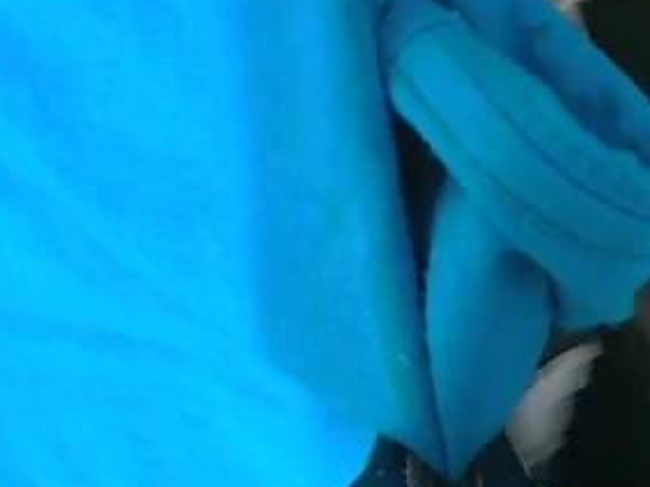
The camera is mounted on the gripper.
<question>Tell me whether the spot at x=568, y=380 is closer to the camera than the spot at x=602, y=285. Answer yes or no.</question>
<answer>No</answer>
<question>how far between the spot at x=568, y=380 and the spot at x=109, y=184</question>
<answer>~103mm</answer>
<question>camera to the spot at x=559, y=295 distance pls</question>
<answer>~128mm</answer>
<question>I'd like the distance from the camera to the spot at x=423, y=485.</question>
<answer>~104mm</answer>
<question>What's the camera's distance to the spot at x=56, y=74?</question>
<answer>~162mm</answer>
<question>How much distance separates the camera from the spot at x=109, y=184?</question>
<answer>~164mm</answer>
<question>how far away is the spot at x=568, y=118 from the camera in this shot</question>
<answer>~118mm</answer>
